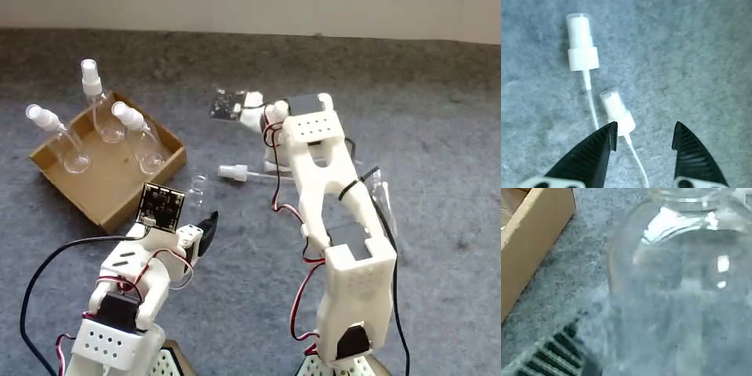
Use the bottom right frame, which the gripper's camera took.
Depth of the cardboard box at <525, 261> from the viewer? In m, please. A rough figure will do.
Close to 0.20 metres.
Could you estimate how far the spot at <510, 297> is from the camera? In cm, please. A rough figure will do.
The depth is 20 centimetres.
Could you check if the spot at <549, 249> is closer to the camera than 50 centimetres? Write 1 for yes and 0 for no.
1
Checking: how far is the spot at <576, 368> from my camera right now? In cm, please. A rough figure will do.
Roughly 11 centimetres from the viewpoint.
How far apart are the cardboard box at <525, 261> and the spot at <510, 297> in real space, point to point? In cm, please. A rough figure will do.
Estimated: 2 centimetres.
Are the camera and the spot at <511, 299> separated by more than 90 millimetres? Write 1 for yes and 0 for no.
1
